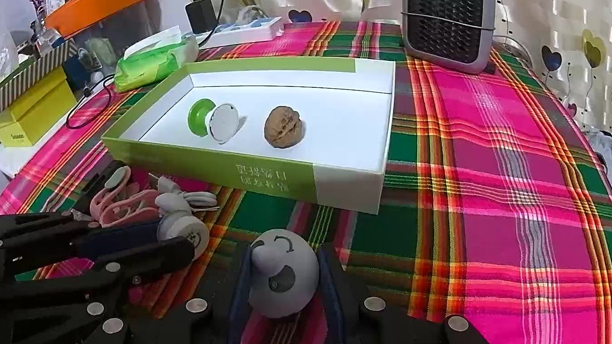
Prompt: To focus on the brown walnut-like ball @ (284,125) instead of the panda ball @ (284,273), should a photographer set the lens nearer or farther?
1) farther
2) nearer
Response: 1) farther

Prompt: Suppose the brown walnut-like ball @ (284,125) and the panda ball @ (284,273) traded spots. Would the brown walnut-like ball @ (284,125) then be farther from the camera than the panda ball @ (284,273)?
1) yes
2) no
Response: 2) no

